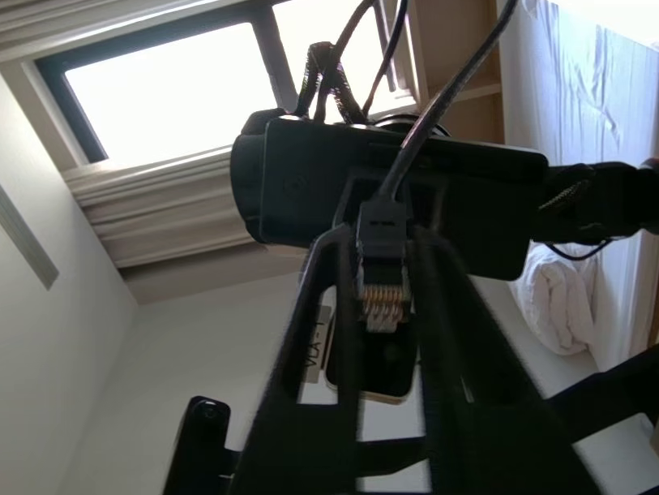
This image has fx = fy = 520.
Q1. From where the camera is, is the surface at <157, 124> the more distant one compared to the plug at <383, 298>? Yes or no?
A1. Yes.

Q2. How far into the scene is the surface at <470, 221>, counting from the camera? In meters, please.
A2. ~0.20m.

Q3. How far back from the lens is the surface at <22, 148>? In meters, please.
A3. ~2.43m.

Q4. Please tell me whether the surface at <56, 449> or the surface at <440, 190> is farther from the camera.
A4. The surface at <56, 449>.

